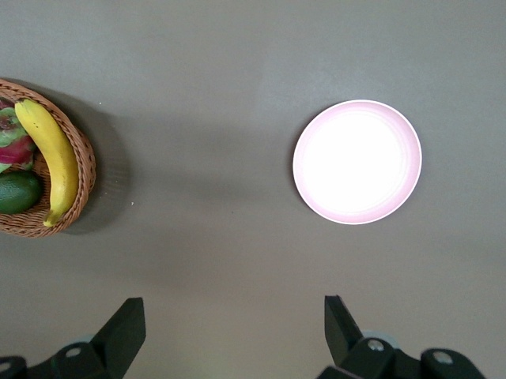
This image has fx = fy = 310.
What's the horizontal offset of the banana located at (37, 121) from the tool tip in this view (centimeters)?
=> 29.2 centimeters left, roughly.
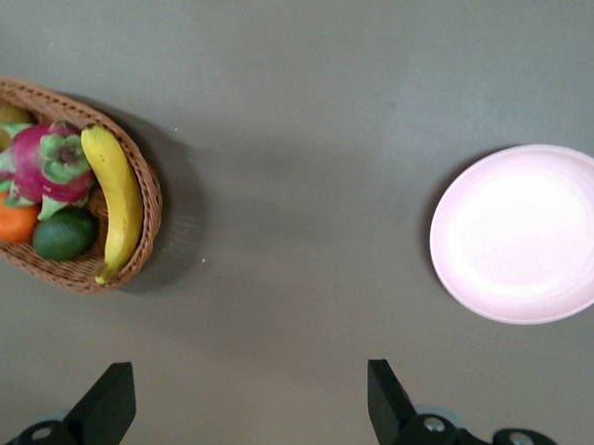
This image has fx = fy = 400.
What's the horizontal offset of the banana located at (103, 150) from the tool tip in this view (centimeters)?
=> 17.9 centimeters left, roughly.
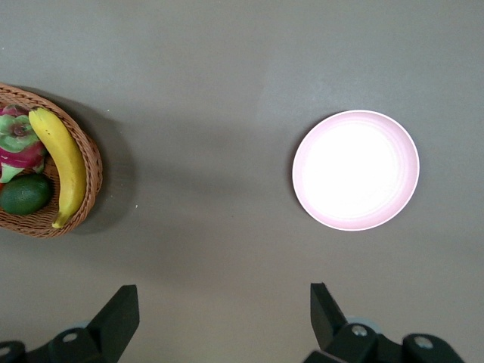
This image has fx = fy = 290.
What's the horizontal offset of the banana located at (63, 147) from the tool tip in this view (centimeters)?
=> 27.0 centimeters left, roughly.
